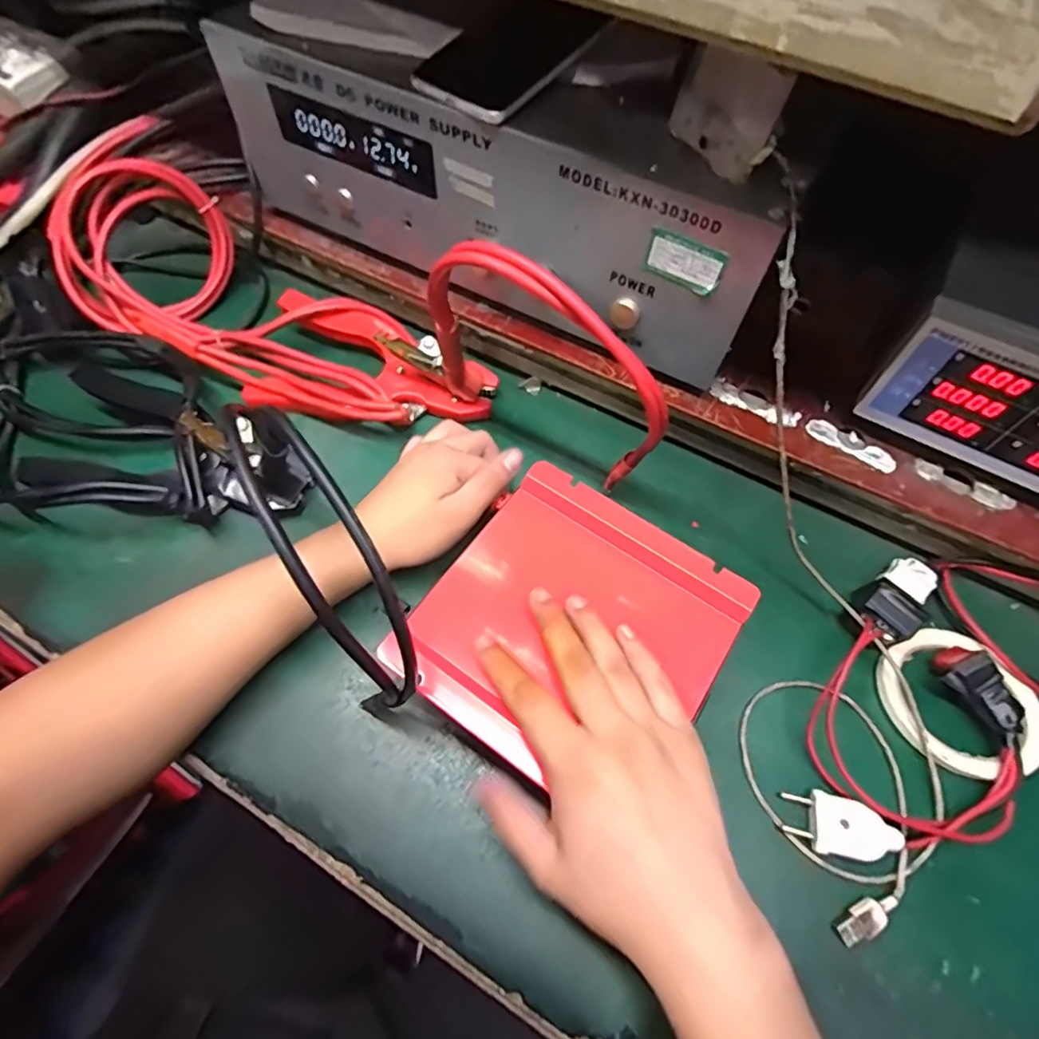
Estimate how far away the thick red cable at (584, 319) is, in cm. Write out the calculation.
Edges: (428, 282), (663, 436)
Real size ≈ 19.1 cm
Apparent size = √((663 − 428)² + (436 − 282)²) = 281 px
Focal length ≈ 560 px
Distance = focal length × real size ÷ apparent size = 560 × 19.1 ÷ 281 = 38.1 cm
